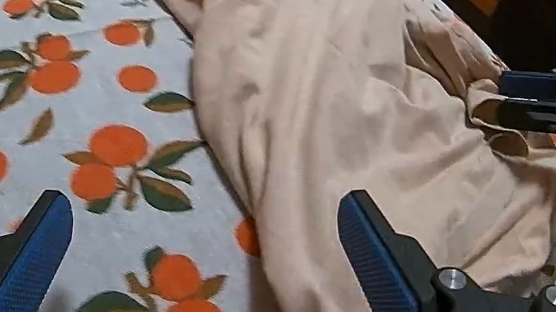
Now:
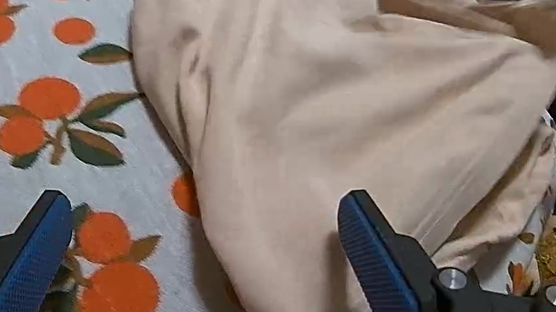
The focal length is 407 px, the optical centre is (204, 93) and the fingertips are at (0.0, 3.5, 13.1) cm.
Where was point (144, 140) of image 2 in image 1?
[208, 186]
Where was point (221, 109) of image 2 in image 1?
[278, 158]
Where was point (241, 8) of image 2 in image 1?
[294, 59]
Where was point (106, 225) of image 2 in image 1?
[178, 266]
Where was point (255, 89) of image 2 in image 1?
[307, 138]
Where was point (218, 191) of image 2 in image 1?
[275, 232]
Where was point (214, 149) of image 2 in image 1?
[273, 195]
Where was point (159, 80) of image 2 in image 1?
[222, 131]
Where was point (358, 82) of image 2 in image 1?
[396, 129]
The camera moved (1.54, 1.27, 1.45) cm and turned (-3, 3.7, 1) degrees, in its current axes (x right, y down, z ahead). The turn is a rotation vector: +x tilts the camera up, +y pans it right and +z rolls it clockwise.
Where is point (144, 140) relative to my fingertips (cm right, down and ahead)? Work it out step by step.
Same point in image 1: (208, 186)
Lens distortion: small
With the camera's turn undone = (208, 186) rotated by (3, -3.7, -1) degrees = (183, 164)
Parallax in x = 183 - 144 = 39 px
Pixels from centre = 183 - 204 = -21 px
Depth = (focal length * move right - pixels from centre * move ahead) / parallax = (407 * 1.54 - (-21) * 1.45) / 39 = (626.78 - (-30.45)) / 39 = 657.23 / 39 = 16.9 cm
Right of the camera = (x - centre x) * depth / focal length = (144 - 204) * 16.9 / 407 = -2.5 cm
Down from the camera = (y - centre y) * depth / focal length = (140 - 93) * 16.9 / 407 = 2.0 cm
Offset = (right, down, depth) - fingertips = (-2.5, 2.0, 16.9) - (0.0, 3.5, 13.1) = (-2.5, -1.5, 3.8) cm
Between the fingers? no
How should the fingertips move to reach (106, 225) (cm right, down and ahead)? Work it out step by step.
Same point in image 1: (178, 266)
Lens distortion: large, but it mostly cancels out here
With the camera's turn undone = (178, 266) rotated by (3, -3.7, -1) degrees = (155, 243)
Parallax in x = 155 - 106 = 49 px
Pixels from centre = 155 - 204 = -49 px
Depth = (focal length * move right - pixels from centre * move ahead) / parallax = (407 * 1.54 - (-49) * 1.45) / 49 = (626.78 - (-71.05)) / 49 = 697.83 / 49 = 14.2 cm
Right of the camera: about -3.6 cm
Down from the camera: about 4.9 cm
Offset = (right, down, depth) - fingertips = (-3.6, 4.9, 14.2) - (0.0, 3.5, 13.1) = (-3.6, 1.4, 1.1) cm
Between the fingers? maybe
